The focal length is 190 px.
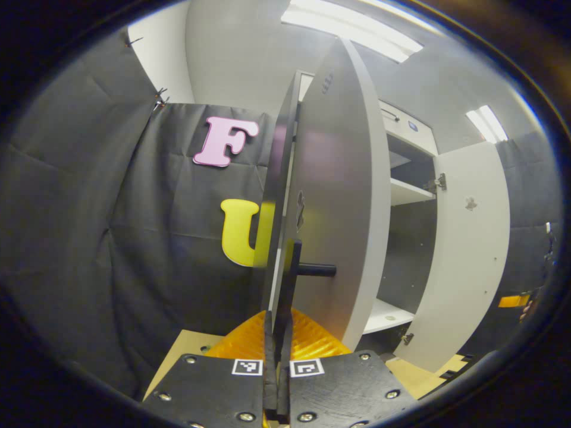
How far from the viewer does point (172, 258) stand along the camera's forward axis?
59.4 cm

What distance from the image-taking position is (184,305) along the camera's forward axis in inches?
23.10

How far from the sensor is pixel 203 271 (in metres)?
0.621

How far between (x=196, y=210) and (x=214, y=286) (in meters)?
0.331

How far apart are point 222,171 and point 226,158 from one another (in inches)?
2.45

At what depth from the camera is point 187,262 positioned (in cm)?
60.8

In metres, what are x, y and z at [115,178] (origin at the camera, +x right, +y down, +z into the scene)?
(-0.661, -0.165, 0.506)

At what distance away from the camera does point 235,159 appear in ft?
2.250

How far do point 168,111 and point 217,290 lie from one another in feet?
2.956

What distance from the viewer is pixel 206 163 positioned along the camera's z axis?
65.4 cm

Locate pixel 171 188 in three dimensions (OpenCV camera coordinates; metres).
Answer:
(-0.422, -0.109, 0.613)

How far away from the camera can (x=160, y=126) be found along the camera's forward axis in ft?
2.009

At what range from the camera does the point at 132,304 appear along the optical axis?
51.4 centimetres

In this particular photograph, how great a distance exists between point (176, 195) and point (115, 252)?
384 mm
